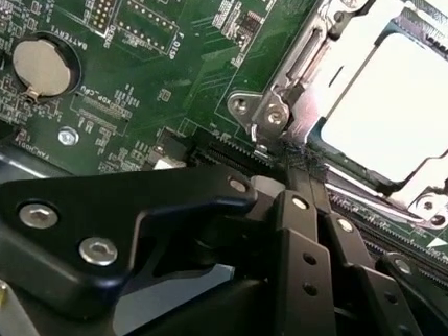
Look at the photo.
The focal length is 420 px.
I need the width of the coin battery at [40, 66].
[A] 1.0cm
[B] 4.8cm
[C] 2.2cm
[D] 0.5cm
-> C
